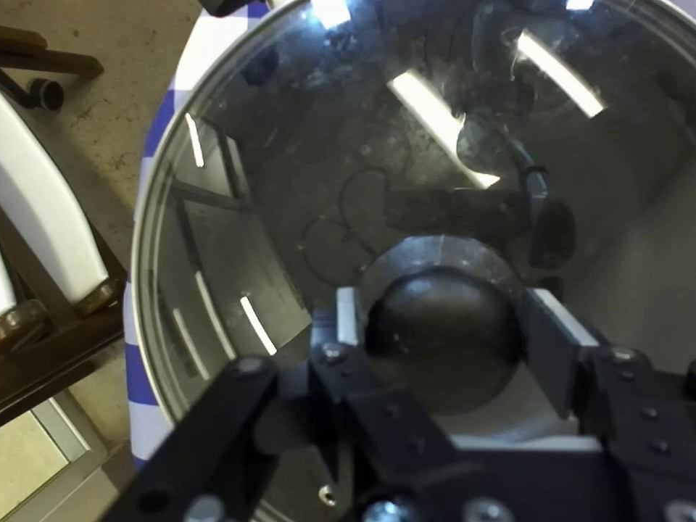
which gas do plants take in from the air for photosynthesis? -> Plants take in carbon dioxide for photosynthesis.
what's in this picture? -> A black robot gripper is at the dark round knob of a shiny glass lid, with a blue and white checkered cloth underneath and some furniture off to the left.
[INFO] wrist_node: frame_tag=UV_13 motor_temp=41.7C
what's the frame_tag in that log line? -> The frame_tag is UV_13.
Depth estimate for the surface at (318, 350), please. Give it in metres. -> Approx. 0.127 meters
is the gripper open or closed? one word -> Closed
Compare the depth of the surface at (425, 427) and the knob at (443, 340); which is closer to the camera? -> The surface at (425, 427)
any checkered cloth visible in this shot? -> Yes, there's a blue and white checkered cloth at the left of the lid.
